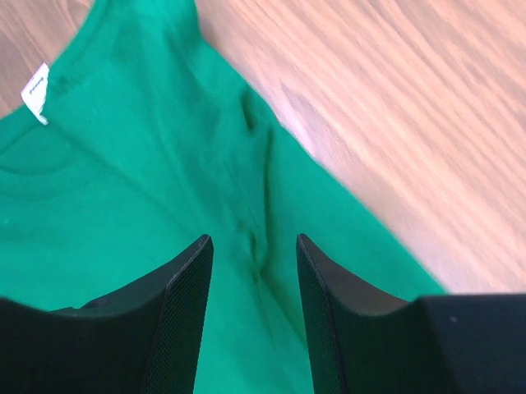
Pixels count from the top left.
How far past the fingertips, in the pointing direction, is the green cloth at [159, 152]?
8.3cm
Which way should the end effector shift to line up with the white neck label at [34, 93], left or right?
Left
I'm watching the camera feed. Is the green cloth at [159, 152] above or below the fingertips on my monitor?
Above
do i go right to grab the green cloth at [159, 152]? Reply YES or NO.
NO
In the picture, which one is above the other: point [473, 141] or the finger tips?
Point [473, 141]
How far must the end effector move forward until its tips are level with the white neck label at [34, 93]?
12.9cm
